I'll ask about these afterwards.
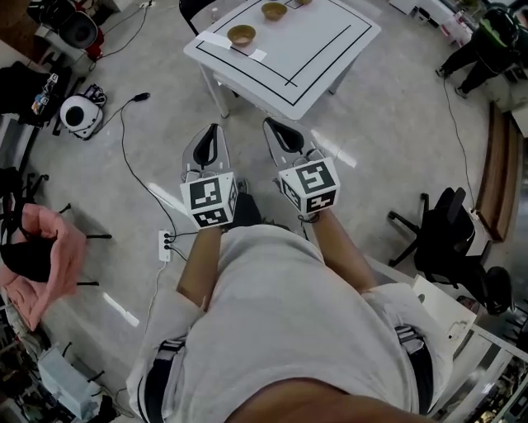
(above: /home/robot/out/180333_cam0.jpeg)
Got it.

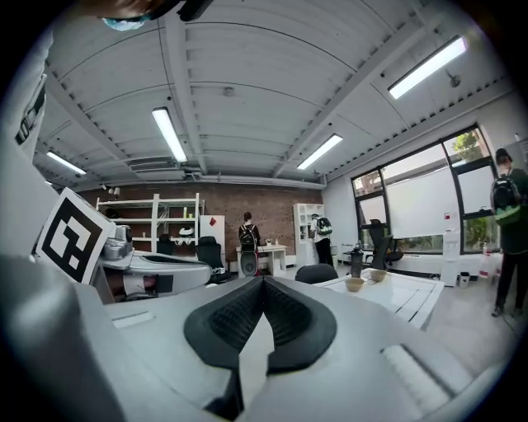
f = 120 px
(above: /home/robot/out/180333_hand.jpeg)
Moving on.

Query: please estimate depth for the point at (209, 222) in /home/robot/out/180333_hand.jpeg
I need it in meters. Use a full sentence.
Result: The z-distance from the camera to the point at (209, 222) in /home/robot/out/180333_hand.jpeg is 2.55 m.
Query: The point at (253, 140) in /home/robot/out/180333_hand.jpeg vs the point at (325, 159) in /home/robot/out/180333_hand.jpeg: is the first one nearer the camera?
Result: yes
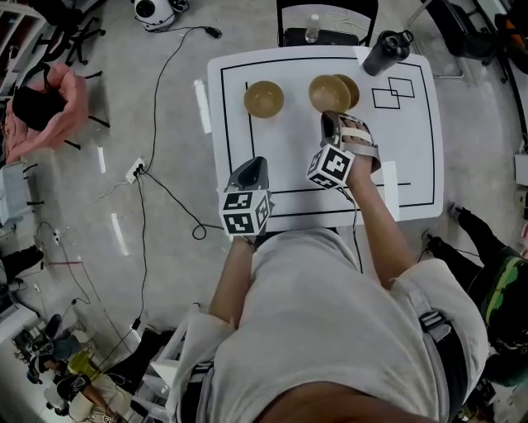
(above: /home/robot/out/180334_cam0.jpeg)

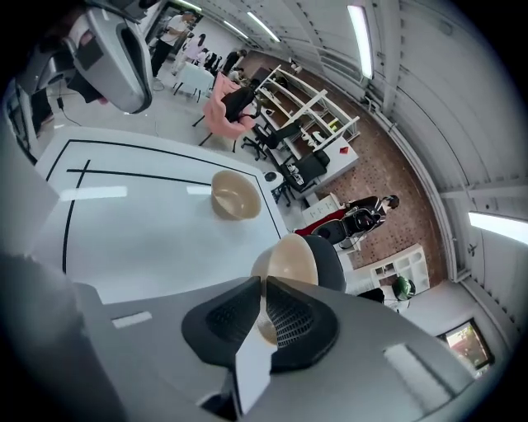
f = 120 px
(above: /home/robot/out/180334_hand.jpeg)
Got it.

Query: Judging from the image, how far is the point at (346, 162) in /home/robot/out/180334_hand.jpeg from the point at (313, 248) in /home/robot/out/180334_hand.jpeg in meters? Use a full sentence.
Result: distance from the point at (346, 162) in /home/robot/out/180334_hand.jpeg to the point at (313, 248) in /home/robot/out/180334_hand.jpeg is roughly 2.06 m
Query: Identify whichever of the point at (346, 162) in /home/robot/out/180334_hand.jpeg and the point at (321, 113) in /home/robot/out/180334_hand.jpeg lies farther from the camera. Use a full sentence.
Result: Looking at the point at (346, 162) in /home/robot/out/180334_hand.jpeg and the point at (321, 113) in /home/robot/out/180334_hand.jpeg, the one further back is the point at (321, 113) in /home/robot/out/180334_hand.jpeg.
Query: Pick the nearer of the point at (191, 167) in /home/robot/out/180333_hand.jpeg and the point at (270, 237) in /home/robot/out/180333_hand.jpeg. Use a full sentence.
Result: Comparing the point at (191, 167) in /home/robot/out/180333_hand.jpeg with the point at (270, 237) in /home/robot/out/180333_hand.jpeg, the nearer to the camera is the point at (191, 167) in /home/robot/out/180333_hand.jpeg.
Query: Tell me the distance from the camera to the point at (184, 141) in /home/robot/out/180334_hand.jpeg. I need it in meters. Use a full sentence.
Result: The point at (184, 141) in /home/robot/out/180334_hand.jpeg is at a depth of 1.37 m.
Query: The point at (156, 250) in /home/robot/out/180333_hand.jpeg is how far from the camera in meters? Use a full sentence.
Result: The point at (156, 250) in /home/robot/out/180333_hand.jpeg is at a depth of 2.07 m.
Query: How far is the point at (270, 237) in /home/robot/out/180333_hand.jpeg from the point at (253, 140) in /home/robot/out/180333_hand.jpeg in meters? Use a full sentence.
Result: The distance separating the point at (270, 237) in /home/robot/out/180333_hand.jpeg and the point at (253, 140) in /home/robot/out/180333_hand.jpeg is roughly 2.51 m.
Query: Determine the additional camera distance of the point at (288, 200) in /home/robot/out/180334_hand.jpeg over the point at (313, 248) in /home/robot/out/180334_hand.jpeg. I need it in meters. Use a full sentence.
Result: Relative to the camera, the point at (288, 200) in /home/robot/out/180334_hand.jpeg is deeper than the point at (313, 248) in /home/robot/out/180334_hand.jpeg by 1.67 m.
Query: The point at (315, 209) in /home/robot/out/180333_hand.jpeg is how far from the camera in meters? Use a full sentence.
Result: Measured from the camera, the point at (315, 209) in /home/robot/out/180333_hand.jpeg is 3.72 m away.
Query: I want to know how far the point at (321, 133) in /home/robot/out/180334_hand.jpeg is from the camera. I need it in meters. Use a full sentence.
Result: From the lens, the point at (321, 133) in /home/robot/out/180334_hand.jpeg is about 2.53 m away.
